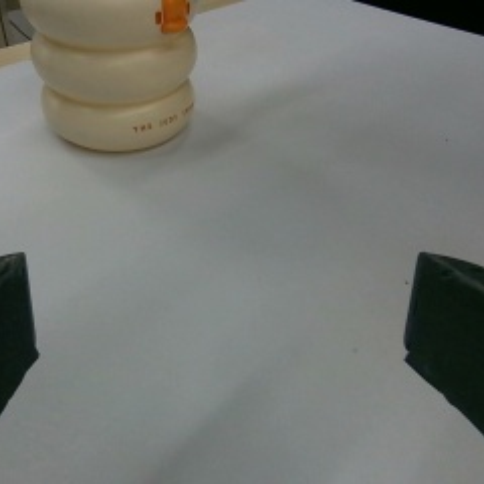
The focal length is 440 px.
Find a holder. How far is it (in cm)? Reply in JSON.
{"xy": [117, 95], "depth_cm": 25.2}
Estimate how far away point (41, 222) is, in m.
0.238
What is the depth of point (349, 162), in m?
0.290
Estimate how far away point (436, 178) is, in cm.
27.9
